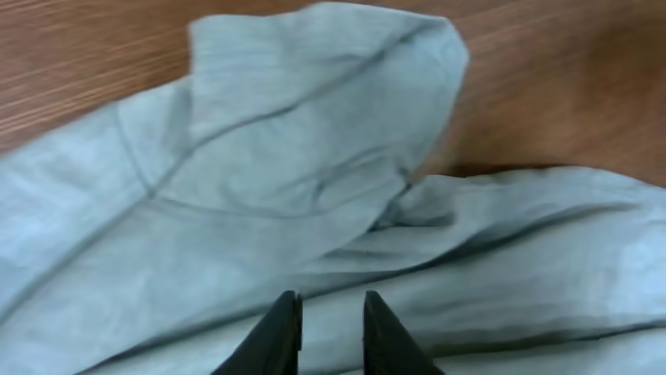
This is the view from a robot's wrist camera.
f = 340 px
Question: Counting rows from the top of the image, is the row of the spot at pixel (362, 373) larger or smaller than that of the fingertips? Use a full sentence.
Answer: The row number is larger for the spot at pixel (362, 373).

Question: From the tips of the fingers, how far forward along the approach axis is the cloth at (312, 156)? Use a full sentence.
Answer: Measured along the approach axis, the fingertips are short of the cloth at (312, 156) by 81 mm.

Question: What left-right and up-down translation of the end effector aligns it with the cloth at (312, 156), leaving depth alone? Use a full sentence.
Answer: To face the cloth at (312, 156) head-on, the hand should translate 9 mm to the left and 15 mm up.

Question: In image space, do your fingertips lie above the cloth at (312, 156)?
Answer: No.

